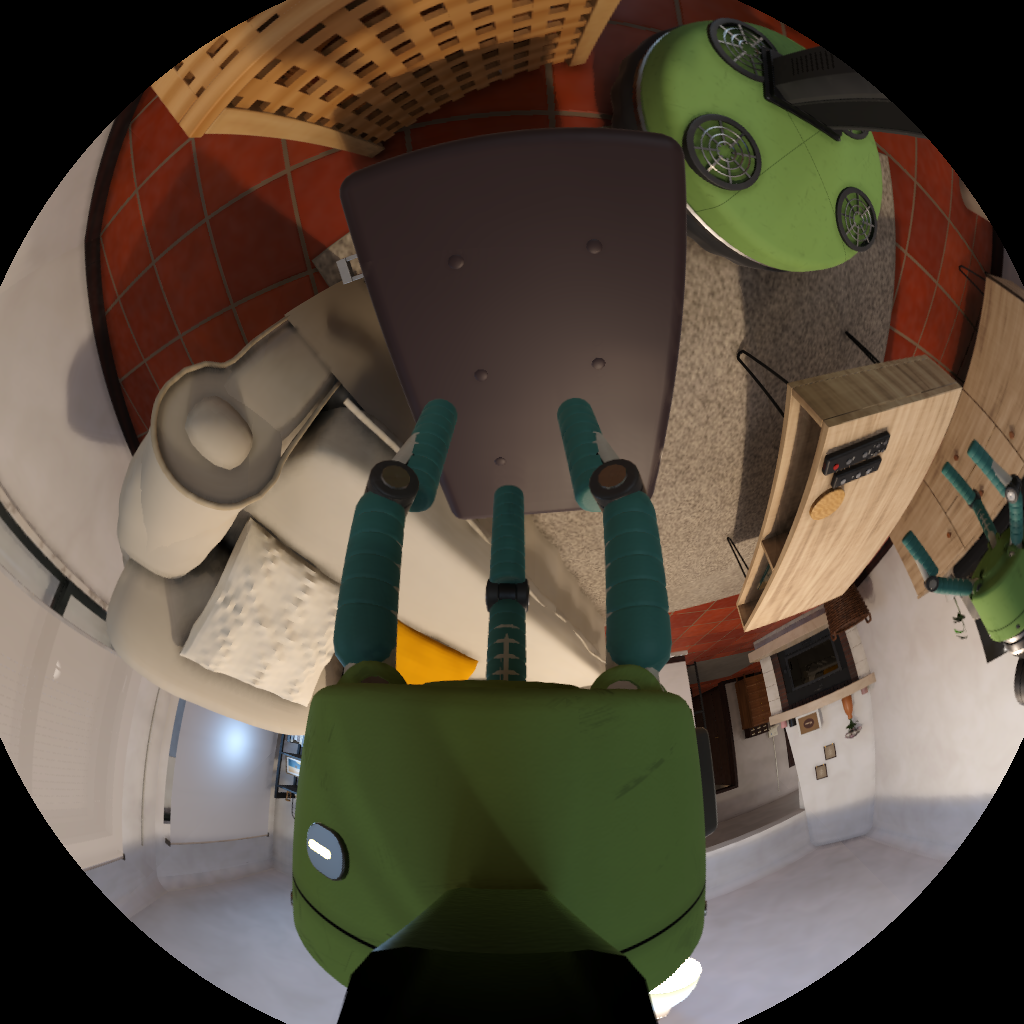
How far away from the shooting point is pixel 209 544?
0.369 metres

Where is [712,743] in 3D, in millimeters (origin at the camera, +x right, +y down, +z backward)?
(4016, 4637, -4785)

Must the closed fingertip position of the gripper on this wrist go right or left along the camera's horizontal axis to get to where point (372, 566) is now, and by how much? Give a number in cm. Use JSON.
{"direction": "left", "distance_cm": 2.8}

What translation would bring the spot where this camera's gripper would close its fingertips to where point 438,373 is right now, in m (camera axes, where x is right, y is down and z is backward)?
(-0.074, -0.122, -0.193)

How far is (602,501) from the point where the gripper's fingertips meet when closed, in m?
0.055

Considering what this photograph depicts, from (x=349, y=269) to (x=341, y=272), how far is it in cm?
1.1

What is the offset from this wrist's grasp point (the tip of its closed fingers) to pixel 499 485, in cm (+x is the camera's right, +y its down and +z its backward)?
(-1.5, -1.5, -31.8)

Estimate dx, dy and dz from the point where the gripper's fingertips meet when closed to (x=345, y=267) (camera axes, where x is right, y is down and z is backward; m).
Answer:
(-0.200, -0.276, -0.169)

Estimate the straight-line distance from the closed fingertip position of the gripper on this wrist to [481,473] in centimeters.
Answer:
30.5

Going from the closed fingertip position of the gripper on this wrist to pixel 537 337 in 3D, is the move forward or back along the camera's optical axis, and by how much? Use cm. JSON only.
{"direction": "forward", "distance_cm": 16.3}

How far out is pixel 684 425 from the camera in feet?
2.927

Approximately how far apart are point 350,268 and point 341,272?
0.012 meters

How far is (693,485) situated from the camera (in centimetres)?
108.2

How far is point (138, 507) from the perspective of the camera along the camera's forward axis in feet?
0.876

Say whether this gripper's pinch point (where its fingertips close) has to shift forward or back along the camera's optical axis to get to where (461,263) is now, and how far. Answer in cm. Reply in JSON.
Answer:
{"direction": "forward", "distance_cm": 10.6}

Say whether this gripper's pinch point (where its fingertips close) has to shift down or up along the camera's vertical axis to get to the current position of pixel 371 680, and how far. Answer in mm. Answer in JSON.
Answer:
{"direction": "down", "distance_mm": 50}

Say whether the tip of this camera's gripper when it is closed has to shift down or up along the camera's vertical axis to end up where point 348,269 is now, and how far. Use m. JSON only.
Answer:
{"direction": "up", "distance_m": 0.274}

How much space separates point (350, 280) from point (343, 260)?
0.095ft

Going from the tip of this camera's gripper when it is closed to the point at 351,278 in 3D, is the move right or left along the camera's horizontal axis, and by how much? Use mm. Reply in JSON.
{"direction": "left", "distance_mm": 194}

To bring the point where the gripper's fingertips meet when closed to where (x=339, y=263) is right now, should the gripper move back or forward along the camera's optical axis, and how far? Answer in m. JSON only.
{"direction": "forward", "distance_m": 0.164}
